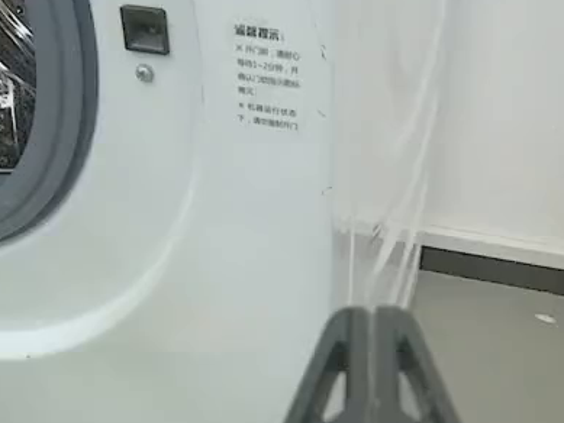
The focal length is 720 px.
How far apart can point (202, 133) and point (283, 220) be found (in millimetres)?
58

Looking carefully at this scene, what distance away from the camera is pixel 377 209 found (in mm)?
505

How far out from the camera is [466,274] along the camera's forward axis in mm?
951

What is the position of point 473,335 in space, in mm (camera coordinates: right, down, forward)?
(240, 156, 868)

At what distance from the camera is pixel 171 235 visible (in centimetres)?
41.3

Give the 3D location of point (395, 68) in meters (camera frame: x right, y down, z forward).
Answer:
(0.074, -0.093, 0.473)

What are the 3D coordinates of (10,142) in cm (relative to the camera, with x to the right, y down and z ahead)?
(-23.3, -5.8, 65.1)

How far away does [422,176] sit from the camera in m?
0.770

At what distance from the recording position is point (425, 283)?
963 millimetres

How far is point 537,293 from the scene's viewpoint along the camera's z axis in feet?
3.057

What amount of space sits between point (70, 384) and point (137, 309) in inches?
4.15

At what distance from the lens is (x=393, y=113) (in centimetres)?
50.3

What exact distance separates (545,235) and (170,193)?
62.1 cm

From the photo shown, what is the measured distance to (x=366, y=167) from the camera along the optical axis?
0.430 meters

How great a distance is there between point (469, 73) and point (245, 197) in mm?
532

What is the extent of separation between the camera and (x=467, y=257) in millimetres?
930
